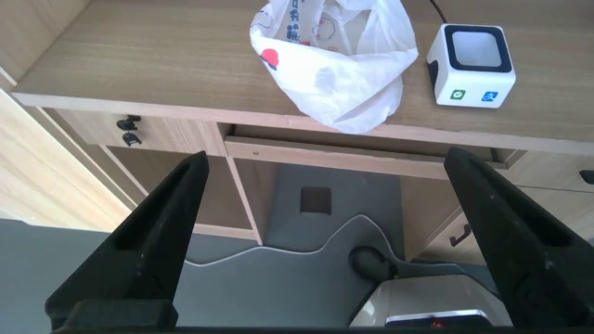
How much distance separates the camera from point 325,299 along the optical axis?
97.0cm

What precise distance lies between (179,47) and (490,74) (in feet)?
1.63

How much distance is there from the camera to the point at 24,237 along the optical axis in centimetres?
110.6

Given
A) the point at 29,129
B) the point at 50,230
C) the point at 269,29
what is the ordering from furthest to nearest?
the point at 50,230 → the point at 29,129 → the point at 269,29

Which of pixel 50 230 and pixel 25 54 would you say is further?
pixel 50 230

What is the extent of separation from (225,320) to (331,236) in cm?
43.6

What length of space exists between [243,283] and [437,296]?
58.0 centimetres

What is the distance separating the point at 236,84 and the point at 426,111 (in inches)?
11.66

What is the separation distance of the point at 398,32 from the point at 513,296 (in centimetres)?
52.8

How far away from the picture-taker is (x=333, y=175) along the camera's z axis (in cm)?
122.2

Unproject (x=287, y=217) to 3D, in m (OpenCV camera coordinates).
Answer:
(-0.036, 0.157, 1.121)

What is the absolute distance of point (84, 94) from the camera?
475mm

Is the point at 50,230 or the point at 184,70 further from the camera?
the point at 50,230

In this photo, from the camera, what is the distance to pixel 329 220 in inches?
43.75

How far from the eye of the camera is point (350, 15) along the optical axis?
1.902ft

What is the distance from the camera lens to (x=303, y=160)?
1.867ft

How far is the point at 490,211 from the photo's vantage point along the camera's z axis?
98mm

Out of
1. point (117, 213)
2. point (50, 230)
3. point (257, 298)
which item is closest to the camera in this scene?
point (117, 213)

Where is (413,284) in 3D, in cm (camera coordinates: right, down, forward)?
(29.7, 28.0, 78.1)

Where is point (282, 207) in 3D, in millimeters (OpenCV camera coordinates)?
(-54, 122, 1141)

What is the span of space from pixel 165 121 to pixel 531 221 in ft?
1.73

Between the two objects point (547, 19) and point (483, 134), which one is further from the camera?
point (547, 19)

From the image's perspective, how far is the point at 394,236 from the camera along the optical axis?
3.520 ft
